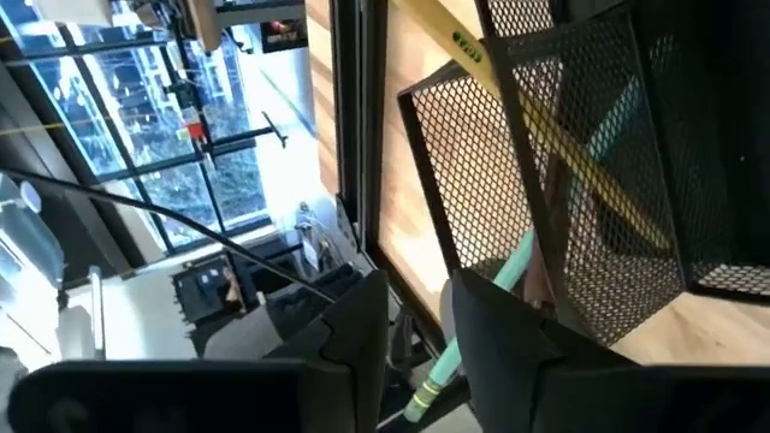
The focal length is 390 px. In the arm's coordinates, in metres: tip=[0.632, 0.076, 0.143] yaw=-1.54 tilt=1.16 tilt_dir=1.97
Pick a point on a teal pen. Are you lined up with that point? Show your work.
Teal pen: at (517, 264)
Spot straight below the gripper: (594, 224)
Offset right in the image ≈ -0.016 m
Offset up in the image ≈ -0.028 m
Image right, in the arm's axes = (cos(yaw), sin(yaw)) = (cos(-1.54), sin(-1.54)) = (0.031, -1.000)
Image up, in the arm's axes = (-sin(yaw), cos(yaw)) = (1.000, 0.031)
Move = offset right × image right + offset up × image up = -0.016 × (0.031, -1.000) + (-0.028) × (1.000, 0.031) = (-0.028, 0.015) m
New position = tip + move = (0.632, 0.076) + (-0.028, 0.015) = (0.604, 0.091) m
Length of the move = √((-0.028)² + 0.015²) = 0.032 m
Lined up (within 0.02 m)? 0.032 ≥ 0.02, so no
